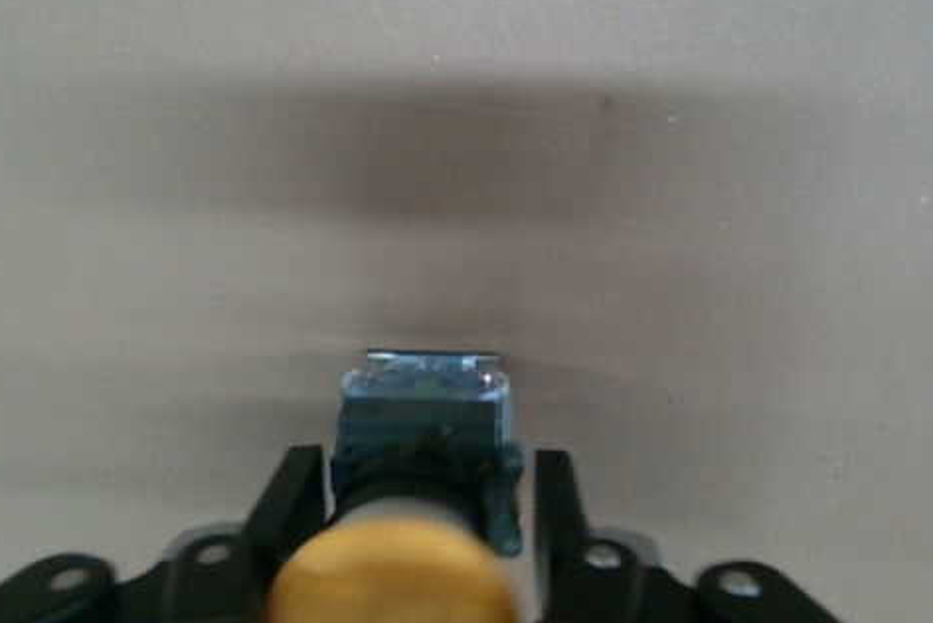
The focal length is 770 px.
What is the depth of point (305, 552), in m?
0.112
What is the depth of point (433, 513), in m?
0.117
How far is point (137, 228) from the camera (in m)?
0.176
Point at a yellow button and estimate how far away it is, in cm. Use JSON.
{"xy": [392, 600], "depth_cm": 10.8}
